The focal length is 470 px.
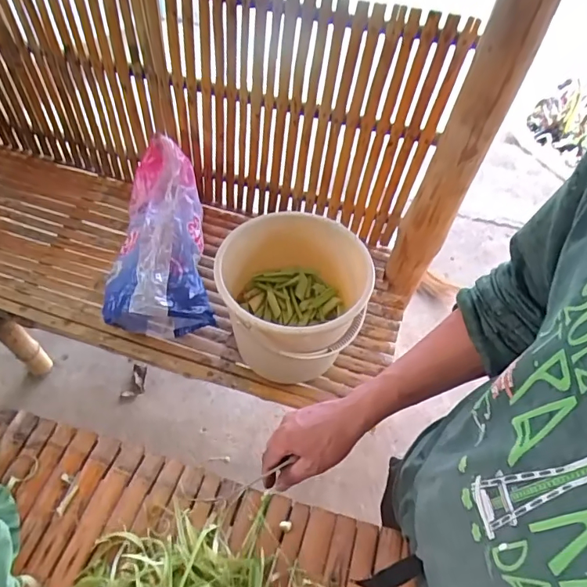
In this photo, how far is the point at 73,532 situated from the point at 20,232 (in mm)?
1002

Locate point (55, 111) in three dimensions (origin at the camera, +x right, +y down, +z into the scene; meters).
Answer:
(-0.683, -0.524, 1.351)

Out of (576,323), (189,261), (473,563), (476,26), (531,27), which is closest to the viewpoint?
(576,323)

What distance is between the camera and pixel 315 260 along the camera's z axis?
1072 mm

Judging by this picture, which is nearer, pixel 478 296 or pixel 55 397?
pixel 478 296

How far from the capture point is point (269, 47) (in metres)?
1.035

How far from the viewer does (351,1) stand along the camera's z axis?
0.965 m

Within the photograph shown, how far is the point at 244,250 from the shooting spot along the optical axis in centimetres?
100.7

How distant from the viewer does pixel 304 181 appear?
130.7cm

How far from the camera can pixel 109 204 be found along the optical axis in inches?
54.92

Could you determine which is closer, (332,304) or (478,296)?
(478,296)

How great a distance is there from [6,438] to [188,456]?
823 millimetres

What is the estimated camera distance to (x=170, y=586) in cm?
53.6

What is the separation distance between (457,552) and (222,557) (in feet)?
1.022

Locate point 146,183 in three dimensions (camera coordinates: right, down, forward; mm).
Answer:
(-387, -290, 1239)

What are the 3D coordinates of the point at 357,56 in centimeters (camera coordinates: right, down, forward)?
(13.9, -51.5, 102.2)

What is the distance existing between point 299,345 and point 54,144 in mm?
1071

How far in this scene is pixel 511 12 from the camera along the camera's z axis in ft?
2.495

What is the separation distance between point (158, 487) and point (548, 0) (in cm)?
89.4

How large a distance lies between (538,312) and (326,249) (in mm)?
629

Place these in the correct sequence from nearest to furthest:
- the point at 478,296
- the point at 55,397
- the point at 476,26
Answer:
1. the point at 478,296
2. the point at 476,26
3. the point at 55,397

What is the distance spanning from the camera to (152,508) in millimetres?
595

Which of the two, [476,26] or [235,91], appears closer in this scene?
[476,26]
